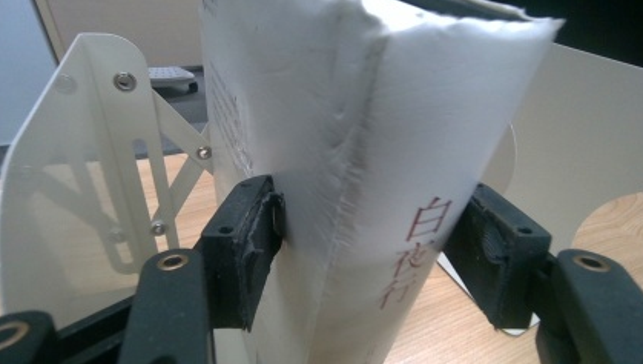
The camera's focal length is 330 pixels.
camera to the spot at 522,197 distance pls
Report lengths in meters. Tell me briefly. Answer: Looks like 0.296 metres.
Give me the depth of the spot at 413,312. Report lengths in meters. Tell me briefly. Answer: Roughly 0.248 metres from the viewpoint.
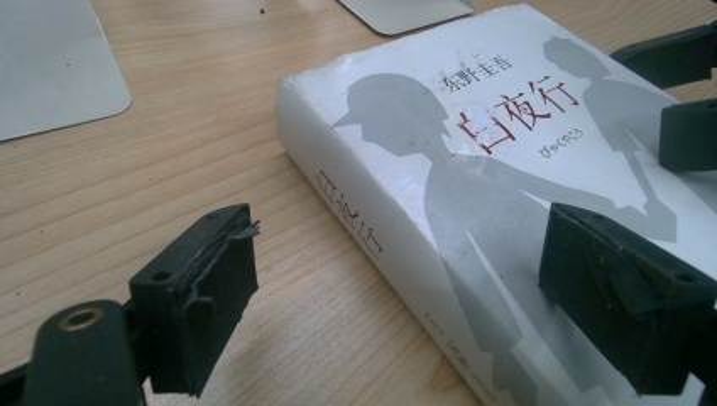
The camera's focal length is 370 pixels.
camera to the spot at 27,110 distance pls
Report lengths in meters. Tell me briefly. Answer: Looks like 0.158 metres.
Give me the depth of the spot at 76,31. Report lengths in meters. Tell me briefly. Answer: Roughly 0.191 metres from the viewpoint.
